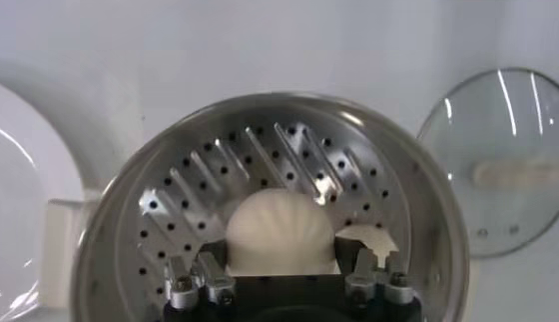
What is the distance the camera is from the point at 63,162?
383mm

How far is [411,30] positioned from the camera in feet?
1.482

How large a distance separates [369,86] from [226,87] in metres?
0.194

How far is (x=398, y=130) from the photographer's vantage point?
9.07 inches

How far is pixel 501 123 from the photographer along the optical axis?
49.5cm

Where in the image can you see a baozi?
[280,233]

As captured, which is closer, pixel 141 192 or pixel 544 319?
pixel 141 192

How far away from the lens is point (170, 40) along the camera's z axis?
15.86 inches

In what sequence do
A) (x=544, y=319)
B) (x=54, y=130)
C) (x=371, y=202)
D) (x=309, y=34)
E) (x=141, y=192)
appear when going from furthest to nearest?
(x=544, y=319) > (x=309, y=34) > (x=54, y=130) > (x=371, y=202) > (x=141, y=192)

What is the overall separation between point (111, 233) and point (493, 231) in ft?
1.764

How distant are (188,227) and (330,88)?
0.267m

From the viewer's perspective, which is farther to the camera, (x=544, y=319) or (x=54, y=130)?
(x=544, y=319)

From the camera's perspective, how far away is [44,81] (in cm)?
38.5

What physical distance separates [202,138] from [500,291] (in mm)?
570

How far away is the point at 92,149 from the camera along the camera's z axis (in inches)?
16.00

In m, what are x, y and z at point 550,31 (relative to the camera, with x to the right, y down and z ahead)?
(0.392, -0.186, 0.488)

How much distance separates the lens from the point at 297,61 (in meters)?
0.434

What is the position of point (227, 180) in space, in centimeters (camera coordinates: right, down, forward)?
(-4.6, 1.7, 28.9)
